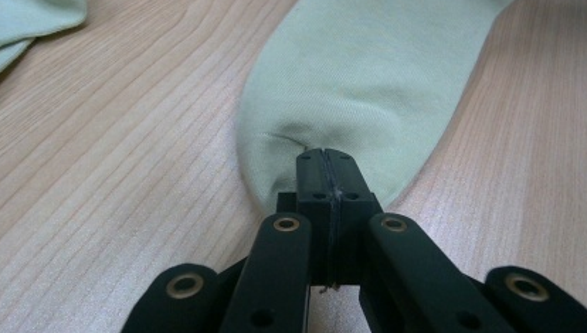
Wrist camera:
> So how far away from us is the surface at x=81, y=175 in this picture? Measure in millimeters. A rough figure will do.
110
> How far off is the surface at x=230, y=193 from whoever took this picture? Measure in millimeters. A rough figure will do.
111
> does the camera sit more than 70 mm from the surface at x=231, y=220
Yes.
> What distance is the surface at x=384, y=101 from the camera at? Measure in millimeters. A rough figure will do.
122
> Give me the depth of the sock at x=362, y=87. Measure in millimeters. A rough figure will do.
124
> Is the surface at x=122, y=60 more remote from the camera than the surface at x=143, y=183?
Yes.
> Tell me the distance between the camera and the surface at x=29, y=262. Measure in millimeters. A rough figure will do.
95
